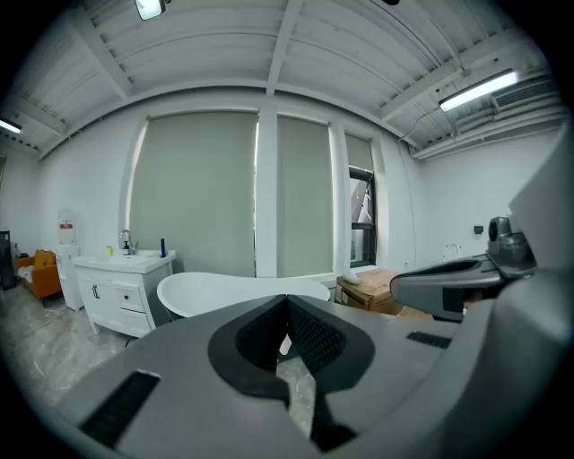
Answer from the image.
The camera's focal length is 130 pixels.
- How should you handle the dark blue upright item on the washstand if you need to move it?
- Grip it gently around its sides and keep it upright so it doesn't tip over.
- How far from the camera would you say pixel (406, 279) is (m)? No need to be exact.
- 0.1 meters
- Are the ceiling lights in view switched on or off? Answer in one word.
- On
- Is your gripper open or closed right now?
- Your gripper looks partly open, with a gap visible between its dark fingertips.
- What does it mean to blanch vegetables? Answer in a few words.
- Boil briefly, then chill in ice water
- please estimate depth for the bathtub near (234, 291)
Use m. No need to be exact.
- 1.2 meters
- Is pixel (178, 184) or pixel (372, 301) the nearer one?
- pixel (372, 301)
- Looking at this photo, would you say pixel (325, 271) is nearer to the camera than pixel (311, 308)? Return a boolean.
- false
